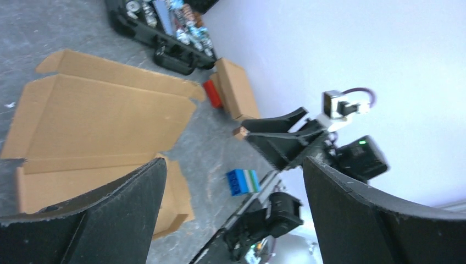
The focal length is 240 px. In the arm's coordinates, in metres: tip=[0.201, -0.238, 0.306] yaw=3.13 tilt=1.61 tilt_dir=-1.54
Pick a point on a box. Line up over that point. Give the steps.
Box: pixel (104, 113)
Spot straight below the gripper: (54, 255)
Offset right in the image ~ -0.047 m (measured in the arm's xy plane; from this camera angle, the point appears right of the landing spot)
Offset up in the image ~ 0.141 m
Image right, in the arm's axes = (cos(yaw), sin(yaw)) = (cos(3.13), sin(3.13)) = (-1.000, 0.012)
Image up, in the arm's axes = (-sin(yaw), cos(yaw)) = (-0.012, -1.000)
Move = offset right * image right + offset up * image up = -0.047 * (-1.000, 0.012) + 0.141 * (-0.012, -1.000) = (0.045, -0.142) m
Target = tip + move = (0.201, -0.238) + (0.045, -0.142) = (0.246, -0.380) m
Length of the move = sqrt(0.045**2 + (-0.142)**2) = 0.149 m
Lined up before moving (within 0.02 m)? 0.149 >= 0.02, so no
